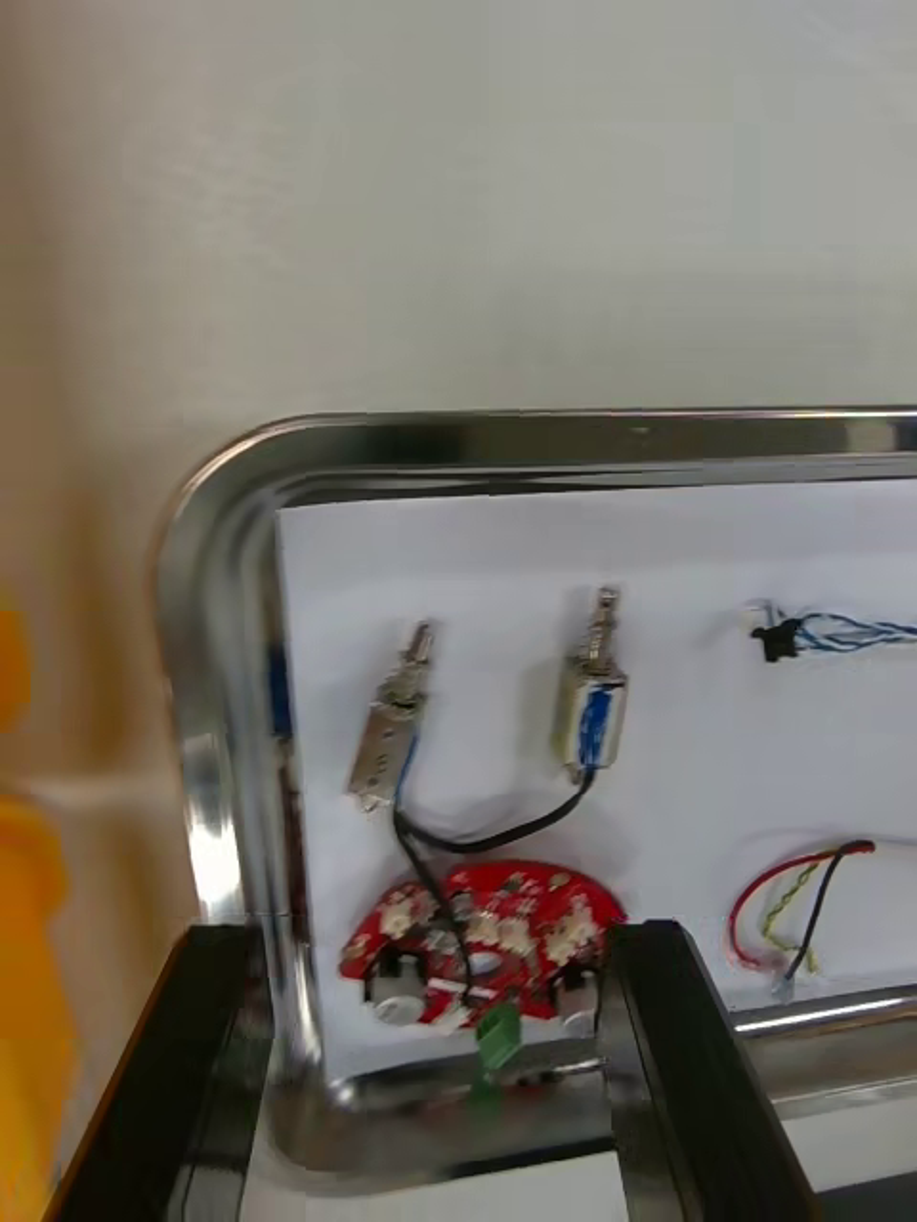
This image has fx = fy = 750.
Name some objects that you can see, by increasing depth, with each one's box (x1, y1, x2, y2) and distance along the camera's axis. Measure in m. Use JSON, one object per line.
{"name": "metal tray", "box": [155, 409, 917, 1193], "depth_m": 0.169}
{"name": "small metal solenoid", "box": [348, 622, 434, 813], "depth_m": 0.202}
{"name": "small metal solenoid", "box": [552, 586, 629, 785], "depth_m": 0.212}
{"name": "blue white wire bundle", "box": [755, 601, 917, 653], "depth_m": 0.231}
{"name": "red circuit board", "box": [338, 861, 627, 1027], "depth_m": 0.236}
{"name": "white paper sheet", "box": [279, 481, 917, 1077], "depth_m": 0.244}
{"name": "green connector", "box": [476, 1002, 522, 1075], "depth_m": 0.254}

